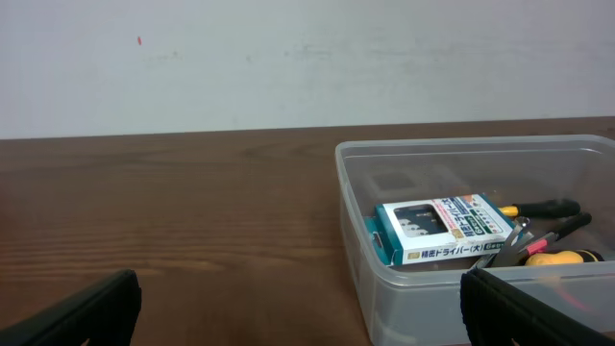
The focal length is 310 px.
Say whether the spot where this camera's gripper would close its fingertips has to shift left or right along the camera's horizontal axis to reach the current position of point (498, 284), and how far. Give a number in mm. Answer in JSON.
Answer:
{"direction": "right", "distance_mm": 50}

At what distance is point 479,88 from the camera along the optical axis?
0.633m

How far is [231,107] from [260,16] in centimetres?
16.7

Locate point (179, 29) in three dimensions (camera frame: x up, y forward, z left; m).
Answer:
(0.236, 0.509, 0.213)

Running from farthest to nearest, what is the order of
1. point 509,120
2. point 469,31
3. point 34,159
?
1. point 509,120
2. point 469,31
3. point 34,159

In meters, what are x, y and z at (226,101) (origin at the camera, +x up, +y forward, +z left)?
(0.133, 0.580, 0.154)

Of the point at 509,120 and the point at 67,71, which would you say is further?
the point at 509,120

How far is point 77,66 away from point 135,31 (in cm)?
12.1

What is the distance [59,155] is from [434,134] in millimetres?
676

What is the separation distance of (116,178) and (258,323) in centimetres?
33.6

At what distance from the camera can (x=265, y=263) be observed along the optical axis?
12.72 inches

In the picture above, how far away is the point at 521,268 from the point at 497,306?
145 mm

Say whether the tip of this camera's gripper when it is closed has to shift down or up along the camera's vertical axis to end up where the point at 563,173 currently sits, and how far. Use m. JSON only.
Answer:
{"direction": "up", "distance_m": 0.033}

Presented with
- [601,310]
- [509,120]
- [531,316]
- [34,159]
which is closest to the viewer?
[531,316]

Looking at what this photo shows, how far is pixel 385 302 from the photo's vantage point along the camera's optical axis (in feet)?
0.647

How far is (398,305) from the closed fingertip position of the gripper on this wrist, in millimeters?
126

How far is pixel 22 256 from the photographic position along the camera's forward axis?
329mm

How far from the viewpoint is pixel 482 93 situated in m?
0.641

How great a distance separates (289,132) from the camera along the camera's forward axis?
60.8 cm

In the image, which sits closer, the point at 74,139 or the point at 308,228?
the point at 308,228

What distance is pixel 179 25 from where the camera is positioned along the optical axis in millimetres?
507

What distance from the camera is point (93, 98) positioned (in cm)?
55.2

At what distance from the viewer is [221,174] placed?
47.3 cm

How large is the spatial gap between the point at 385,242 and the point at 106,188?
0.387 meters

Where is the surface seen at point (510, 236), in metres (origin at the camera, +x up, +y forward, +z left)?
(-0.062, 0.299, -0.195)

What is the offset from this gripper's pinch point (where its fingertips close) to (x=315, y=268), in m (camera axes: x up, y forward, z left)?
(-0.064, 0.223, -0.008)

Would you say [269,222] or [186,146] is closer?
[269,222]
